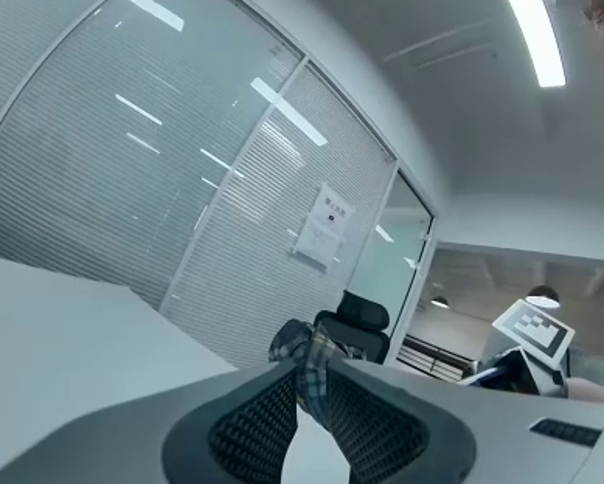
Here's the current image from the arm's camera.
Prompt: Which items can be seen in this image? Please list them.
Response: Gripper, plaid cloth, black chair, glass partition, blinds, paper sign, ceiling lights, white surface

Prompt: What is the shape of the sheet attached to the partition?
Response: Rectangular

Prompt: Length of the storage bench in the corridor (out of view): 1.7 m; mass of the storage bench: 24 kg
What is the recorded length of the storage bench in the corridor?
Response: 1.7 m

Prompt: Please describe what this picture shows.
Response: The picture shows a tilted view of an office-like interior, in which a gripper holds a plaid cloth over a white surface in front of a glass partition with blinds.

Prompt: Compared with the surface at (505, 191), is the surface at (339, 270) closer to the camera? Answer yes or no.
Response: yes

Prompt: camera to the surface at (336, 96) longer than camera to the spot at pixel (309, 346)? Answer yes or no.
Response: yes

